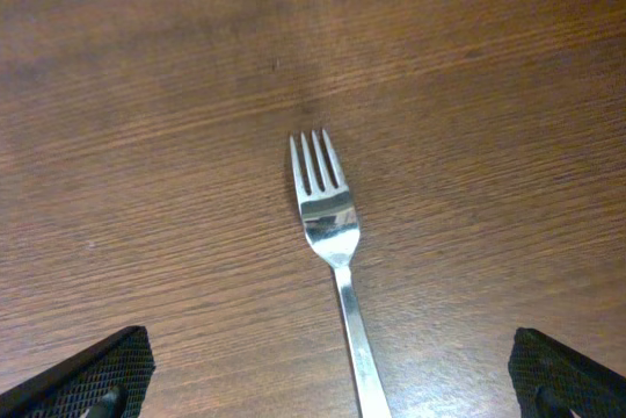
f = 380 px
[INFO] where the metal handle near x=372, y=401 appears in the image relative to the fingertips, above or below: below
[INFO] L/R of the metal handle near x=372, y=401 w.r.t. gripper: right
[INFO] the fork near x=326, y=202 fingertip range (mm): 89
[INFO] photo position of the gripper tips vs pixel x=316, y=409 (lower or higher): higher
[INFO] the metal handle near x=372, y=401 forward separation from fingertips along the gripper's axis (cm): 6
